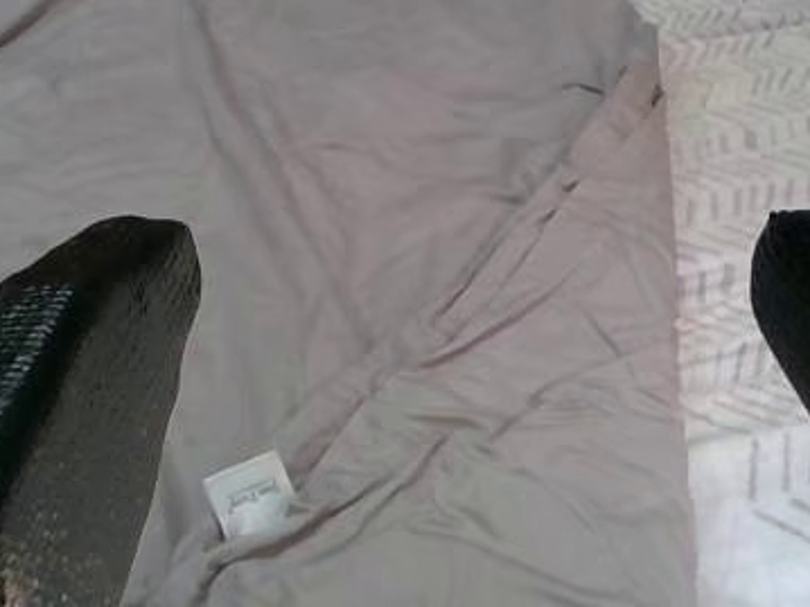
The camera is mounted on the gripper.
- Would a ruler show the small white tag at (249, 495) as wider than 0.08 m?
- No
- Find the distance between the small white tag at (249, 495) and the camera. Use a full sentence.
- From the viewpoint of this photo, the small white tag at (249, 495) is 40.4 cm away.
